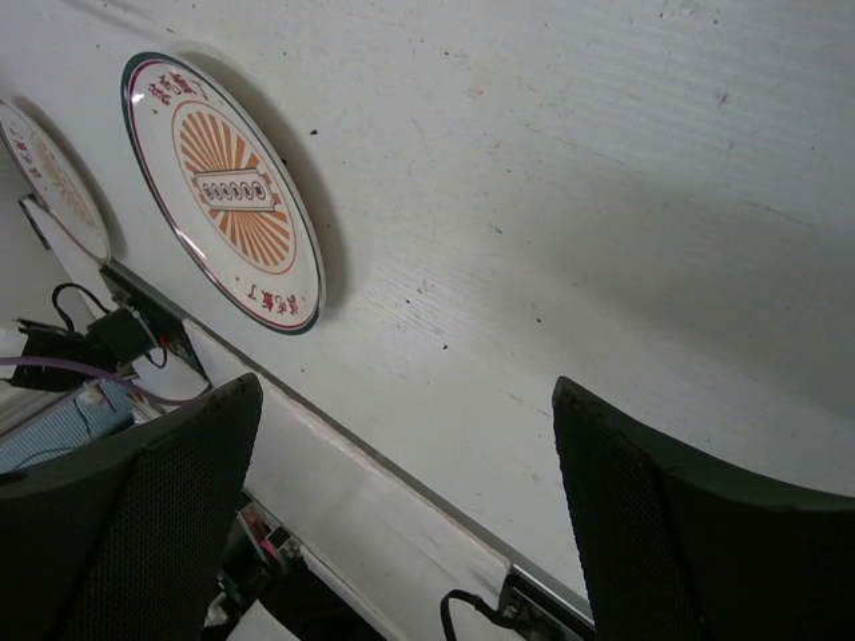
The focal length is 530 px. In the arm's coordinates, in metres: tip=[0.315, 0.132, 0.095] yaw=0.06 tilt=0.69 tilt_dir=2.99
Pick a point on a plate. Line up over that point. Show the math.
Plate: pixel (221, 186)
Where the gripper would land: (553, 254)
Error right in the image ≈ -0.221 m
Error up in the image ≈ -0.044 m, ignoring height (the point only appears above the landing spot because of the viewpoint)
Image right, in the arm's axes = (cos(yaw), sin(yaw)) = (cos(0.06), sin(0.06)) = (0.998, 0.060)
Image up, in the arm's axes = (-sin(yaw), cos(yaw)) = (-0.060, 0.998)
Move = error right · image right + error up · image up = -0.221 · (0.998, 0.060) + (-0.044) · (-0.060, 0.998) = (-0.218, -0.057) m
Target = tip + move = (0.315, 0.132) + (-0.218, -0.057) = (0.097, 0.075) m
Distance to move = √((-0.218)² + (-0.057)²) = 0.225 m
Lined up before moving (within 0.02 m)? 0.225 ≥ 0.02, so no
